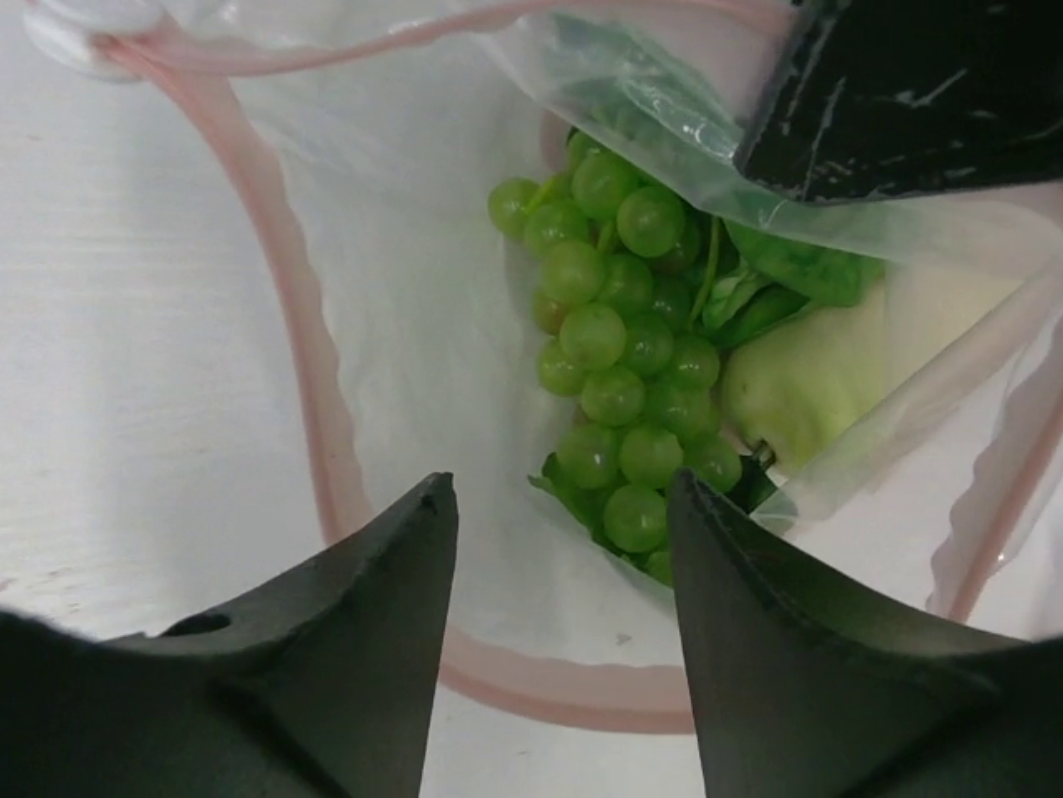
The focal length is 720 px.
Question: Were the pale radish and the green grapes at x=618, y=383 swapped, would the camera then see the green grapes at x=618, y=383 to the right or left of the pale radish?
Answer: right

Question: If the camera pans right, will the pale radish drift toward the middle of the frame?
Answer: yes

